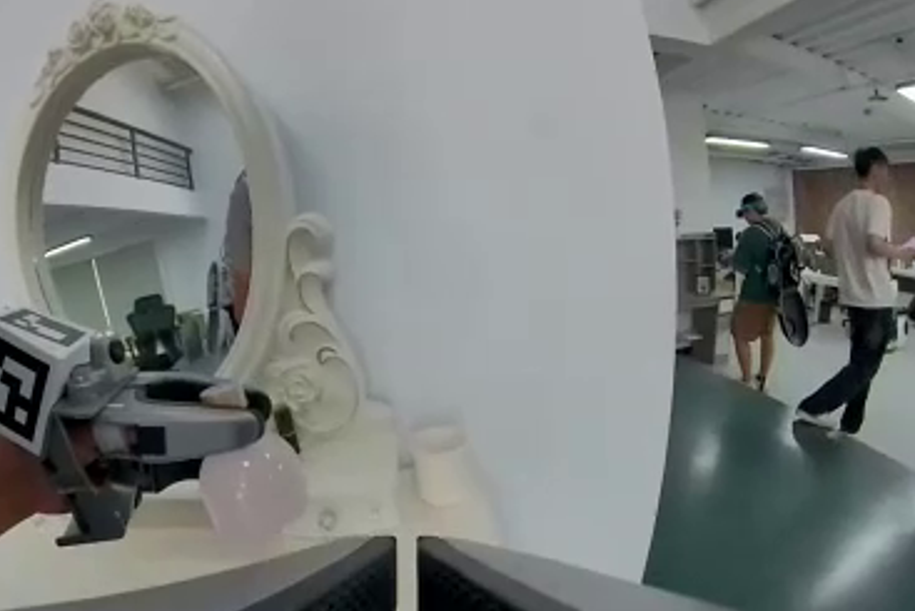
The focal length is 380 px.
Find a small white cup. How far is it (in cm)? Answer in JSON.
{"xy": [445, 465], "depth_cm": 54.7}
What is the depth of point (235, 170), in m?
0.51
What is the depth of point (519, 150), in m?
0.51
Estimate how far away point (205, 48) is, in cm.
42.0
